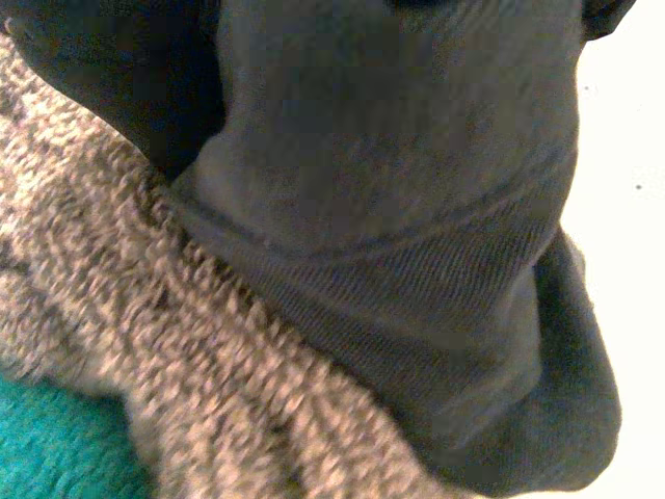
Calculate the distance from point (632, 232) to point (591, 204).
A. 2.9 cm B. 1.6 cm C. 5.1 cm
C. 5.1 cm
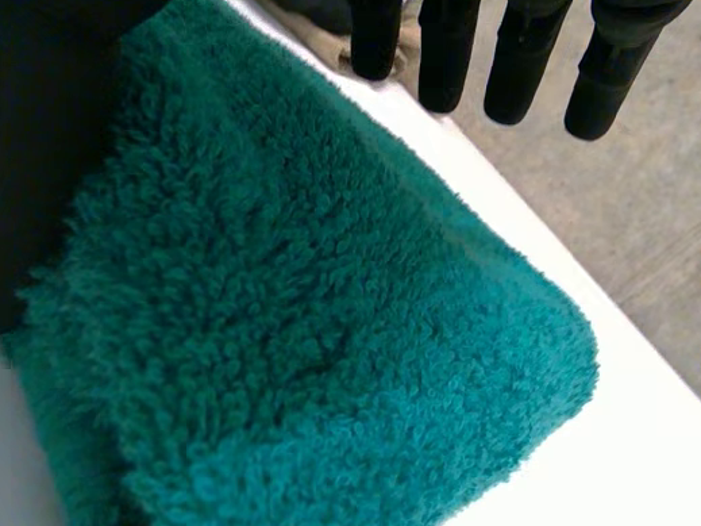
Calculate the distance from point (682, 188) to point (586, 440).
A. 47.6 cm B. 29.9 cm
A. 47.6 cm
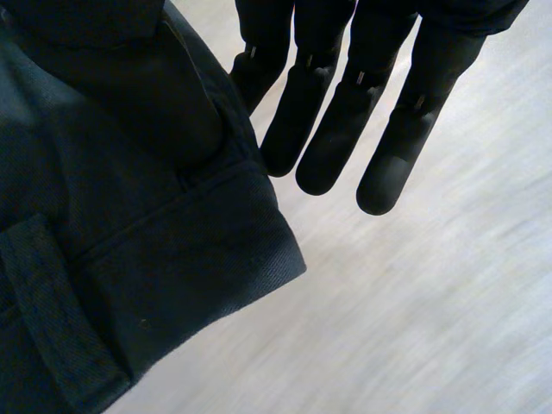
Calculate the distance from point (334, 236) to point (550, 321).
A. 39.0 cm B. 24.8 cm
A. 39.0 cm
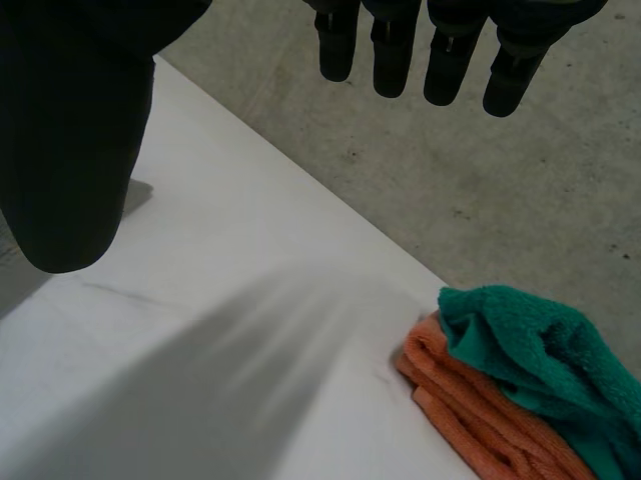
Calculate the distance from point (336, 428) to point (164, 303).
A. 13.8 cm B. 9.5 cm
A. 13.8 cm
